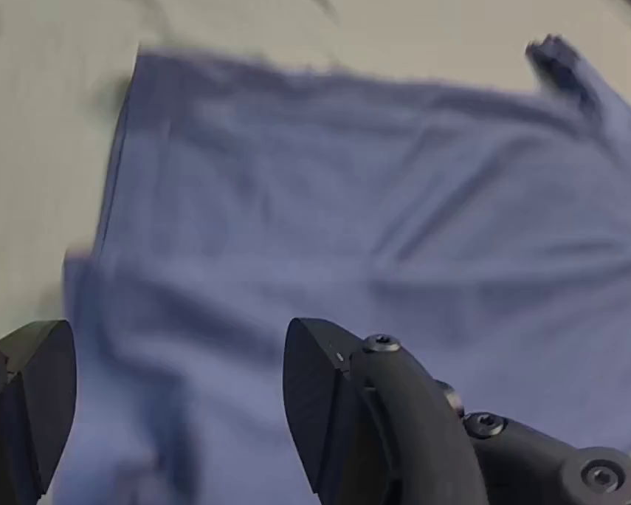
foreground pick, pixel (280, 190) vs pixel (463, 57) = Pixel (280, 190)
pixel (444, 209) z distance from camera = 28 centimeters
camera proximity pixel (192, 322) vs pixel (452, 331) = Pixel (192, 322)
dist pixel (192, 322) to pixel (452, 331) = 14 centimeters
